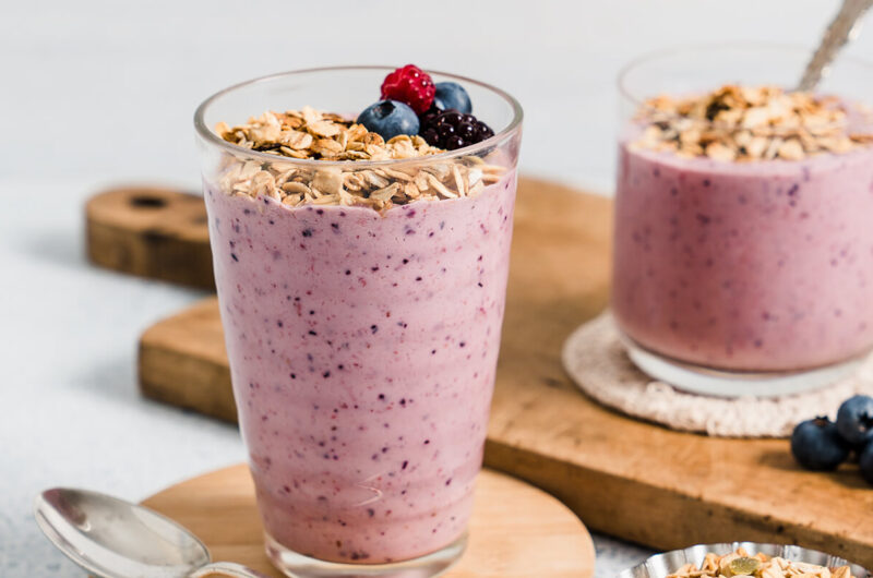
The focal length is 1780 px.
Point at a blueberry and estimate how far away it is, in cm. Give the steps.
Location: (389, 119)
Opposite edges: (358, 116), (417, 122)
Size in pixels = √((417 - 358)² + (122 - 116)²) = 59 px
Physical size ≈ 1.6 cm
Depth = focal length · physical size / size in pixels = 1780 · 1.6 / 59 = 48.3 cm
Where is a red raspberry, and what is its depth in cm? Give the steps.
Location: (409, 87)
Opposite edges: (385, 79), (432, 96)
Size in pixels = √((432 - 385)² + (96 - 79)²) = 50 px
Physical size ≈ 1.4 cm
Depth = focal length · physical size / size in pixels = 1780 · 1.4 / 50 = 49.8 cm
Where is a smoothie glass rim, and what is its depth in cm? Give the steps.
Location: (387, 163)
Opposite edges: (194, 120), (518, 123)
Size in pixels = √((518 - 194)² + (123 - 120)²) = 324 px
Physical size ≈ 8.7 cm
Depth = focal length · physical size / size in pixels = 1780 · 8.7 / 324 = 47.8 cm
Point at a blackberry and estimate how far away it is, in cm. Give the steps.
Location: (452, 129)
Opposite edges: (421, 125), (493, 134)
Size in pixels = √((493 - 421)² + (134 - 125)²) = 73 px
Physical size ≈ 2.0 cm
Depth = focal length · physical size / size in pixels = 1780 · 2.0 / 73 = 48.8 cm
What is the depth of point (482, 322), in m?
0.496
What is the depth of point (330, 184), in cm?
45.9
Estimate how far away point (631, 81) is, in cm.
62.7
